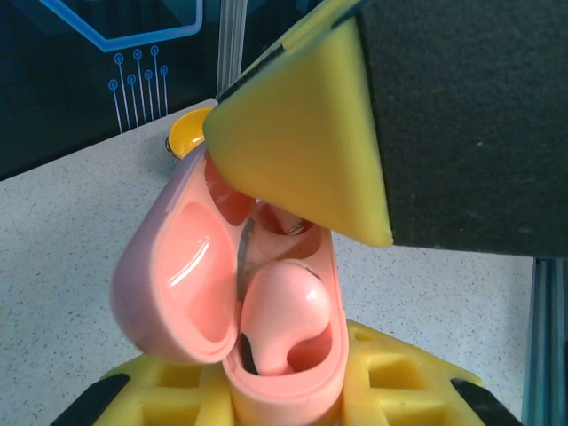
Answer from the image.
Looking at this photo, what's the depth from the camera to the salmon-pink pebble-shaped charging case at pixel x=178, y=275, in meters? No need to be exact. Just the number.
0.05
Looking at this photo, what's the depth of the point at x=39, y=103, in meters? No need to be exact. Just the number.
0.49
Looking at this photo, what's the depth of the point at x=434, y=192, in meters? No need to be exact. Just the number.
0.05
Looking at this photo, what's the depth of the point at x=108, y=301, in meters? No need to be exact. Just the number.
0.38
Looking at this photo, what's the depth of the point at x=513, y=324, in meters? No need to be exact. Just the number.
0.45
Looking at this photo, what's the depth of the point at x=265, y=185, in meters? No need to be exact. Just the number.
0.07
